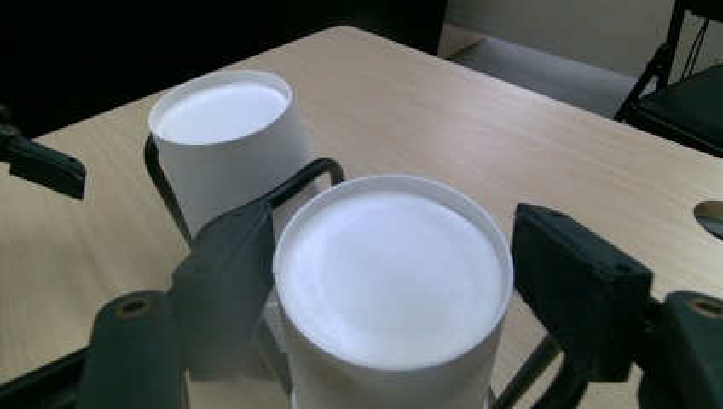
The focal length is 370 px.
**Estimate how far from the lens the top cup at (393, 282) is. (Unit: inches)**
3.0 inches

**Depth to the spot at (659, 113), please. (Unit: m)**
0.816 meters

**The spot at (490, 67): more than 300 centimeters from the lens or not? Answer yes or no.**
no

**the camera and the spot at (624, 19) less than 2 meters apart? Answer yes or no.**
yes

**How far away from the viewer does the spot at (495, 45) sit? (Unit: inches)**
81.6 inches

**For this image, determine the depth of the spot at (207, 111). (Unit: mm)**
140 millimeters

